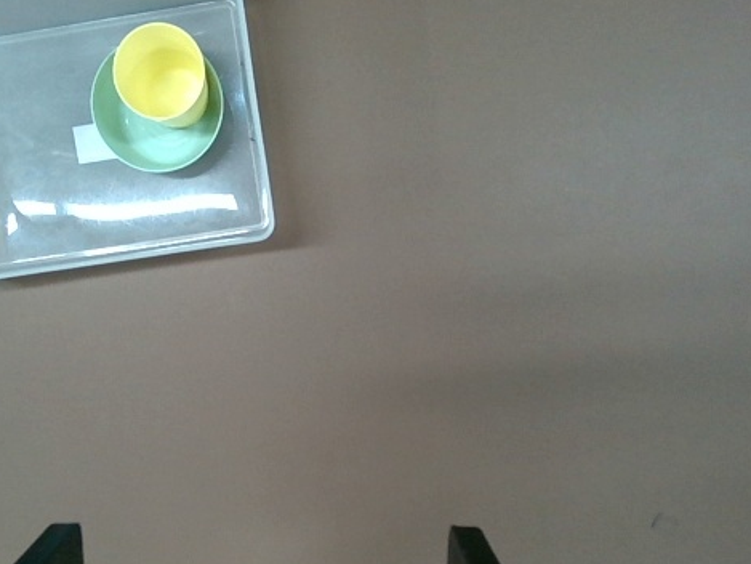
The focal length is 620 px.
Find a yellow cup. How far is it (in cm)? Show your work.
Pixel: (159, 61)
Edges: (160, 23), (160, 122)
Span in the image = 122 - 23 = 99 px
Physical span ≈ 8.3 cm
Distance = focal length · physical span / span in the image = 620 · 8.3 / 99 = 52.0 cm
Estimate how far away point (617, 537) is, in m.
0.646
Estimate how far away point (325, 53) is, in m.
0.586
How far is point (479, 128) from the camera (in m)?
0.593
